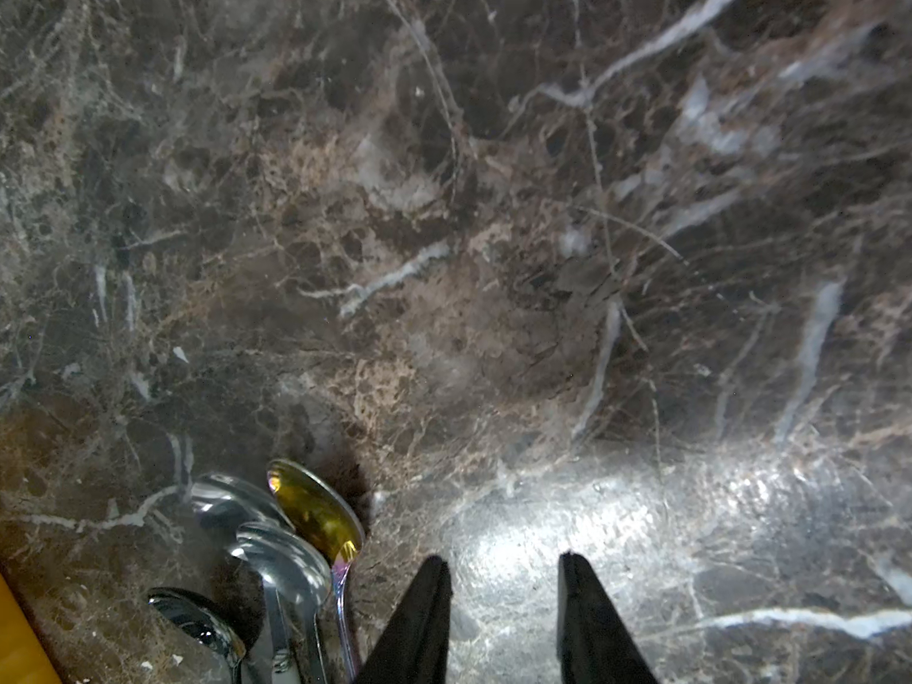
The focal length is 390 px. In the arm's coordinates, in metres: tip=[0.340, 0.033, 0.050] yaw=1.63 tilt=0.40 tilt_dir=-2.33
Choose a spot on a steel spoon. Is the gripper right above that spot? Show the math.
Steel spoon: pixel (304, 572)
Going straight down, the gripper lands at: (534, 487)
Gap right in the image ≈ -0.092 m
Gap up in the image ≈ -0.044 m
Image right, in the arm's axes = (cos(yaw), sin(yaw)) = (cos(1.63), sin(1.63)) = (-0.059, 0.998)
Image up, in the arm's axes = (-sin(yaw), cos(yaw)) = (-0.998, -0.059)
Move = gap right × image right + gap up × image up = -0.092 × (-0.059, 0.998) + (-0.044) × (-0.998, -0.059) = (0.049, -0.089) m
Goal = tip + move = (0.340, 0.033) + (0.049, -0.089) = (0.389, -0.056) m
Length of the move = √(0.049² + (-0.089)²) = 0.102 m
Lined up (within 0.02 m)? 0.102 ≥ 0.02, so no
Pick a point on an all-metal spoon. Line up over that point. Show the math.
All-metal spoon: pixel (319, 513)
Going straight down, the gripper lands at: (534, 487)
Gap right in the image ≈ -0.083 m
Gap up in the image ≈ -0.019 m
Image right, in the arm's axes = (cos(yaw), sin(yaw)) = (cos(1.63), sin(1.63)) = (-0.059, 0.998)
Image up, in the arm's axes = (-sin(yaw), cos(yaw)) = (-0.998, -0.059)
Move = gap right × image right + gap up × image up = -0.083 × (-0.059, 0.998) + (-0.019) × (-0.998, -0.059) = (0.024, -0.082) m
Goal = tip + move = (0.340, 0.033) + (0.024, -0.082) = (0.364, -0.049) m
Length of the move = √(0.024² + (-0.082)²) = 0.085 m
Lined up before moving (within 0.02 m)? 0.085 ≥ 0.02, so no
